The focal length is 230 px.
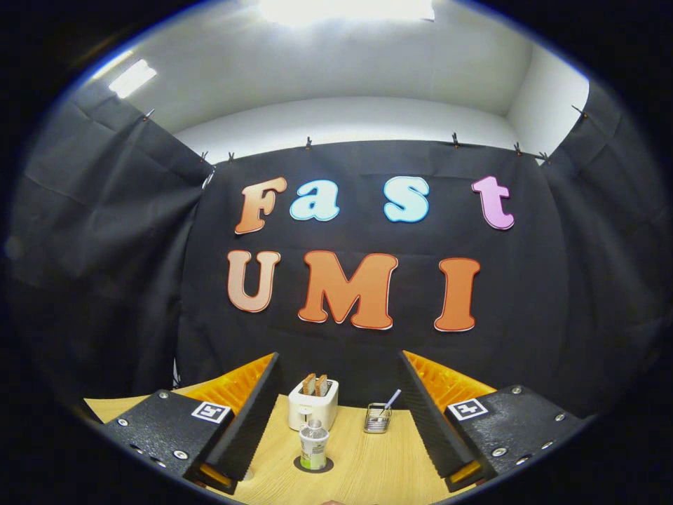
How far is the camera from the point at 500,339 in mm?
620

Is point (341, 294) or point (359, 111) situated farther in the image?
point (359, 111)

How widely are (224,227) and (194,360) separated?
0.866 meters

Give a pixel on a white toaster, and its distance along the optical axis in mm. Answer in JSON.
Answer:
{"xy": [313, 405], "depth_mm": 491}

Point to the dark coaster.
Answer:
(329,464)

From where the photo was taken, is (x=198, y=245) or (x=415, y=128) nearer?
(x=198, y=245)

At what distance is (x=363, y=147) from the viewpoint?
1068mm

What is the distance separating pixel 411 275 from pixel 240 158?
140.4cm

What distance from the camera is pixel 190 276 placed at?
3.660ft

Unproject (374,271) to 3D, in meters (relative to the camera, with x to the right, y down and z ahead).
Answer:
(0.134, 0.079, 0.815)

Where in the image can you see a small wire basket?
(378, 418)

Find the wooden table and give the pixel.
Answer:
(376, 463)

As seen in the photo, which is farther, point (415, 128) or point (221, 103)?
point (221, 103)

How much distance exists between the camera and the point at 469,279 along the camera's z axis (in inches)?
28.46

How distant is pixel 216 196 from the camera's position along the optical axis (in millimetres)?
1284

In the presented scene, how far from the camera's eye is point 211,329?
983 millimetres

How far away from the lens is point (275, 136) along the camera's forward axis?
197.5 centimetres

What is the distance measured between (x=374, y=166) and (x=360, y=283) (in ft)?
2.034

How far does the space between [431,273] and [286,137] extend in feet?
6.468

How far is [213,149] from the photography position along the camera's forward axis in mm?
2136

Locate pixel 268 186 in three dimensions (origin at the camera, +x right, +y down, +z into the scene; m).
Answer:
(-0.367, -0.406, 1.157)
